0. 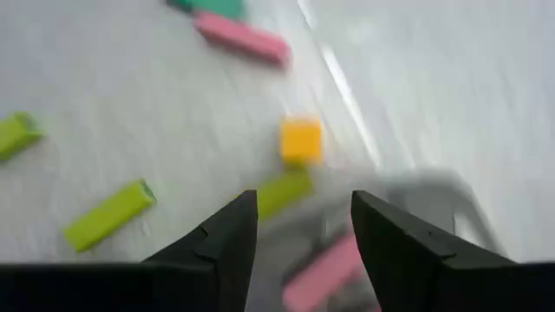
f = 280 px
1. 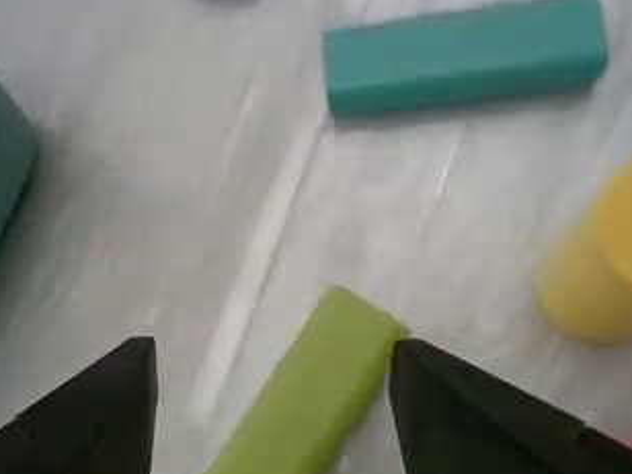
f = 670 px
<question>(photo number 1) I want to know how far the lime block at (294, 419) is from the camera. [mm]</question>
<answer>180 mm</answer>
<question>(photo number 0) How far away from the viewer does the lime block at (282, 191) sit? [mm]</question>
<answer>231 mm</answer>
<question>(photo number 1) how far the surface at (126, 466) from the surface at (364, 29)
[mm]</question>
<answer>161 mm</answer>
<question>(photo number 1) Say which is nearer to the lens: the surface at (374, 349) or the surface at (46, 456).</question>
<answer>the surface at (46, 456)</answer>
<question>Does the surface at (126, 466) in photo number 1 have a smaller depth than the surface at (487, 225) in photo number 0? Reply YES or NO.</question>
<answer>YES</answer>
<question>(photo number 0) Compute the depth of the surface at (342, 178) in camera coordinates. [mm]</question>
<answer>243 mm</answer>
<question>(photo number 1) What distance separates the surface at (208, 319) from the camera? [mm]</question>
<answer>206 mm</answer>
